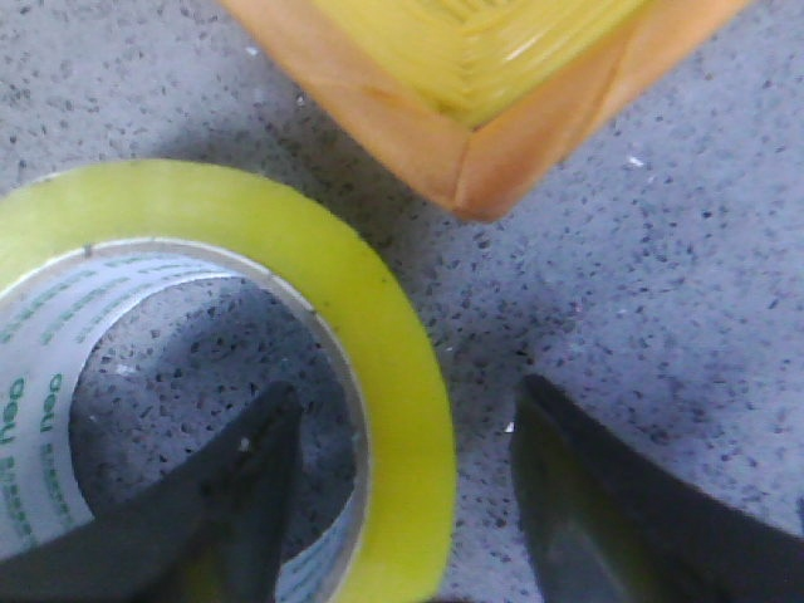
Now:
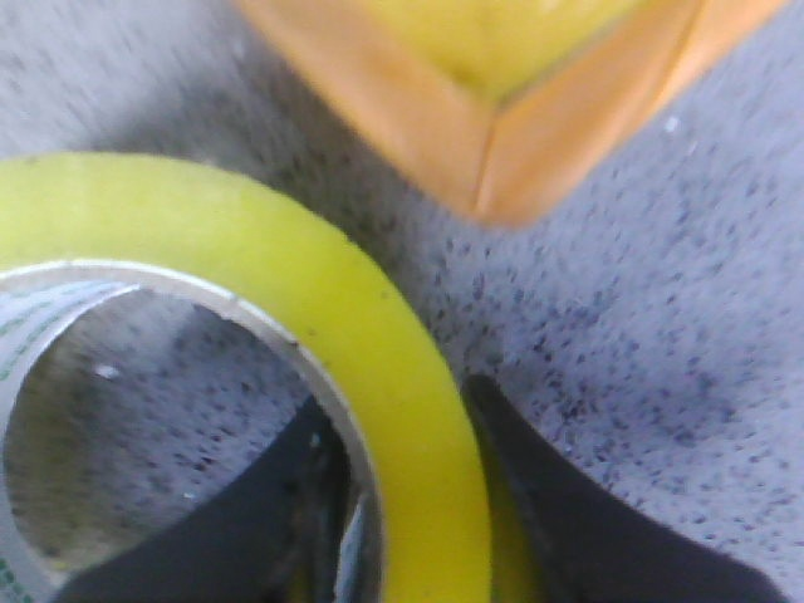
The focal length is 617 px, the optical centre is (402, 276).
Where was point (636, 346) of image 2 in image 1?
[610, 351]
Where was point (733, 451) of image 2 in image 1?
[704, 450]
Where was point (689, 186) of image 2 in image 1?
[650, 212]
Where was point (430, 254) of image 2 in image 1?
[422, 268]
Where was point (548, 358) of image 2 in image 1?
[530, 362]
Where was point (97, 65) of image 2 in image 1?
[138, 112]
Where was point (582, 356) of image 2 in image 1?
[561, 360]
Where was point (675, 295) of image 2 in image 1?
[643, 306]
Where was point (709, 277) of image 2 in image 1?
[672, 290]
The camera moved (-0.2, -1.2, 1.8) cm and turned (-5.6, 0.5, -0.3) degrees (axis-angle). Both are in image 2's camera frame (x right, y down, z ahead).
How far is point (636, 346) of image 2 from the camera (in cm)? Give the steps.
Same point in image 1: (610, 351)
Lens distortion: small
Without the rotation = (610, 351) rotated by (5.6, -0.5, 0.3) degrees = (602, 291)
Disparity in y = 291 - 346 = -55 px
Pixels from centre = 291 - 276 = 15 px
Depth = (focal length × move down - pixels from centre × move ahead) / disparity = (617 × (-1.2) - 15 × 1.8) / (-55) = (-740.4 - 27) / (-55) = -767.4 / (-55) = 14.0 cm
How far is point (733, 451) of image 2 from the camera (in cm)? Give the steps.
Same point in image 1: (704, 450)
Lens distortion: small
Without the rotation = (704, 450) rotated by (5.6, -0.5, 0.3) degrees = (690, 387)
Disparity in y = 387 - 451 = -64 px
Pixels from centre = 387 - 276 = 111 px
Depth = (focal length × move down - pixels from centre × move ahead) / disparity = (617 × (-1.2) - 111 × 1.8) / (-64) = (-740.4 - 199.8) / (-64) = -940.2 / (-64) = 14.7 cm
